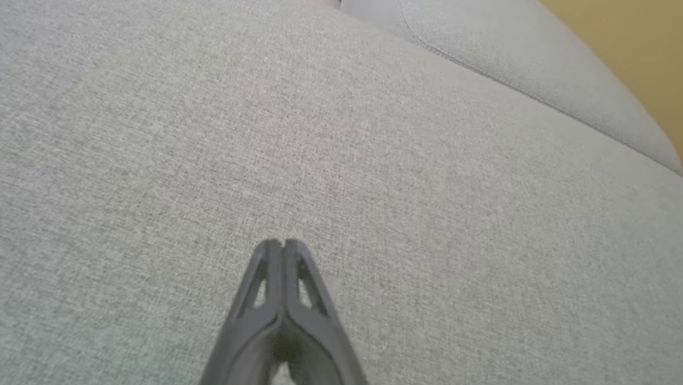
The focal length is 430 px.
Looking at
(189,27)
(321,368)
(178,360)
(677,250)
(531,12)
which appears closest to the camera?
(321,368)

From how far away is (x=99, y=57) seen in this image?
0.636 ft

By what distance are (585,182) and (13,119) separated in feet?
1.15

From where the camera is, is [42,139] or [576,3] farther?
[576,3]

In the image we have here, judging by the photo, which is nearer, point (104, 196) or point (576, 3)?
point (104, 196)

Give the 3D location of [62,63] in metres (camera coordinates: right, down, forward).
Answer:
(-0.127, -0.060, 0.180)

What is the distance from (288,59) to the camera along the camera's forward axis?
269 mm

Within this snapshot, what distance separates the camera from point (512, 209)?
10.00 inches

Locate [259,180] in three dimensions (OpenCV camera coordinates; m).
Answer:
(-0.036, -0.005, 0.184)

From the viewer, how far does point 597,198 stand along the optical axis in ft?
1.04

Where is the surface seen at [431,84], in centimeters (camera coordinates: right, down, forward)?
(6.7, -8.3, 34.4)

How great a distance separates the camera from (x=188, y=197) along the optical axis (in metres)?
0.16

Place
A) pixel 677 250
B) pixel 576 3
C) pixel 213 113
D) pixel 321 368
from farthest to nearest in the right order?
pixel 576 3 → pixel 677 250 → pixel 213 113 → pixel 321 368

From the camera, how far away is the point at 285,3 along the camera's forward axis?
35.3cm

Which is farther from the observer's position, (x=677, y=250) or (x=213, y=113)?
(x=677, y=250)

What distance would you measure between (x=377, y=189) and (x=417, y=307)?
0.06 metres

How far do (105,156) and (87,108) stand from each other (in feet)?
0.09

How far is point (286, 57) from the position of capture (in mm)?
270

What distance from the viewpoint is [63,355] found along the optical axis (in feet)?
0.36

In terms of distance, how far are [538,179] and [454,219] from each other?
0.329ft

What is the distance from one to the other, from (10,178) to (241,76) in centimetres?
13.0

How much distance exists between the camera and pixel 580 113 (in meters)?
0.68

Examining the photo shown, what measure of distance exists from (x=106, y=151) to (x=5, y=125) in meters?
0.04
